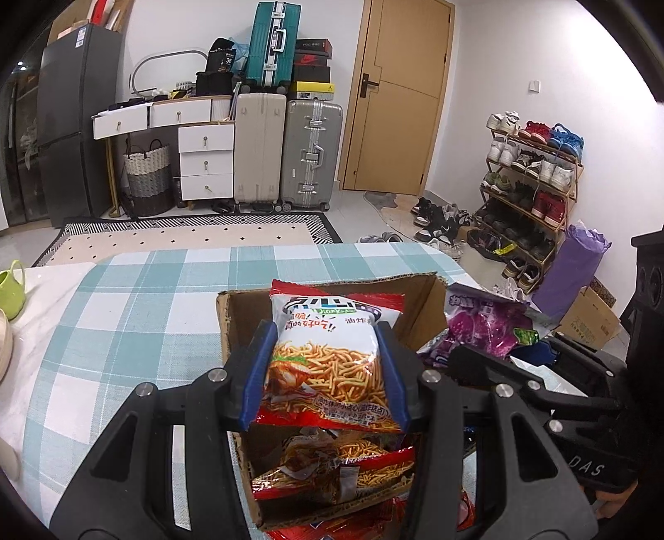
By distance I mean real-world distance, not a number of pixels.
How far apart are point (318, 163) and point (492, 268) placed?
140.5 centimetres

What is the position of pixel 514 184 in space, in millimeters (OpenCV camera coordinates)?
(1717, -678, 1755)

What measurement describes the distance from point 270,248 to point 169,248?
115.9 cm

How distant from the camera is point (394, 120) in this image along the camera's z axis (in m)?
2.67

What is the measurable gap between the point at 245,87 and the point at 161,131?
1090mm

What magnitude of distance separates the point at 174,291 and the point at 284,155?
157.1cm

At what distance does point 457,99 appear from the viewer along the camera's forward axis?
2479 millimetres

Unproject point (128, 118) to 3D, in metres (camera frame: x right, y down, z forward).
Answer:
(-1.424, -1.031, 1.223)

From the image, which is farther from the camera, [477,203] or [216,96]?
[477,203]

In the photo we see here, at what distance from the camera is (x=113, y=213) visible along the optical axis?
5.507ft

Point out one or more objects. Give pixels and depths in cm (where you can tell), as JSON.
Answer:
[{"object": "purple bag", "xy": [486, 328]}, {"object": "shoe rack", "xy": [532, 186], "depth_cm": 153.3}, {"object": "cardboard box", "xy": [419, 308], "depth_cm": 31.2}]

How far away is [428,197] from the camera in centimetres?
319.6

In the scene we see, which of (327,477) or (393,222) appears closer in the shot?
(327,477)

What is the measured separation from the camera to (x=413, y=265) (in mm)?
533

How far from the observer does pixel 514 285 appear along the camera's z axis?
1309 millimetres

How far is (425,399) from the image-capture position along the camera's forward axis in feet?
0.21

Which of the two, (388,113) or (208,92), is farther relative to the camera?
(388,113)

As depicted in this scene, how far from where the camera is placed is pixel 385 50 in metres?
2.12
